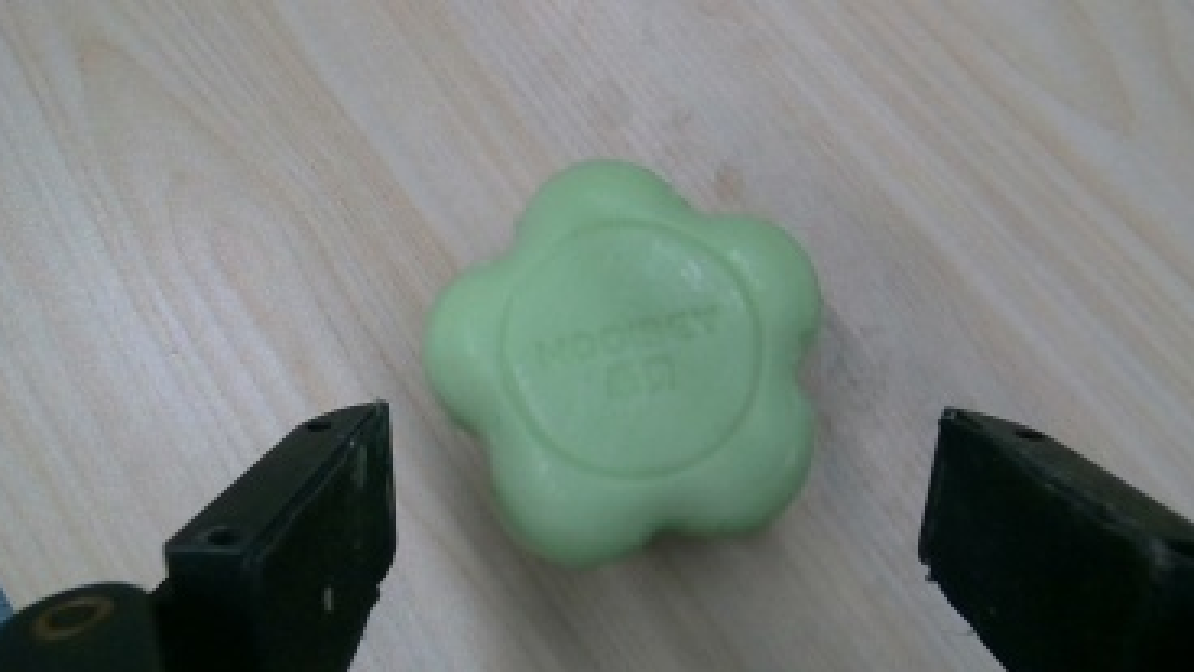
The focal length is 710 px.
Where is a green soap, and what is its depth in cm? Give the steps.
Pixel: (618, 342)
Endpoints: (622, 163), (622, 553)
Size in pixels = 553 - 163 = 390 px
Real size ~ 6.1 cm
Depth = focal length * real size / size in pixels = 710 * 6.1 / 390 = 11.1 cm
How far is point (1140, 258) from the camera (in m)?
0.144
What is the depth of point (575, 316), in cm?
10.5
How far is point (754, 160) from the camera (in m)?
0.147
